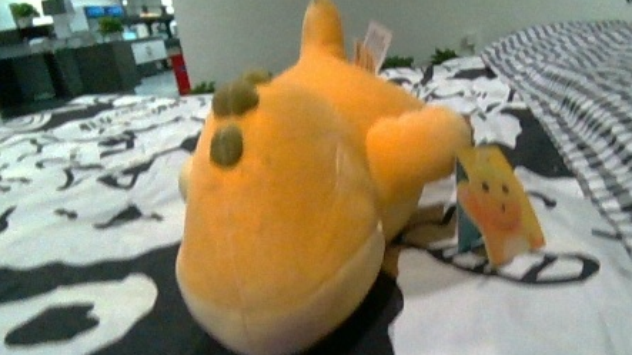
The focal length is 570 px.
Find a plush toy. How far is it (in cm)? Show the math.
Pixel: (308, 170)
Edge pixels: (210, 114), (380, 264)
Size in the image = √((380 − 210)² + (264 − 114)²) = 227 px
Real size ≈ 10.6 cm
Distance = focal length × real size ÷ size in the image = 570 × 10.6 ÷ 227 = 26.6 cm
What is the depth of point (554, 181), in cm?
47.4
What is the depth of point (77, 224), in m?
0.542
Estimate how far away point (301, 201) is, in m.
0.249
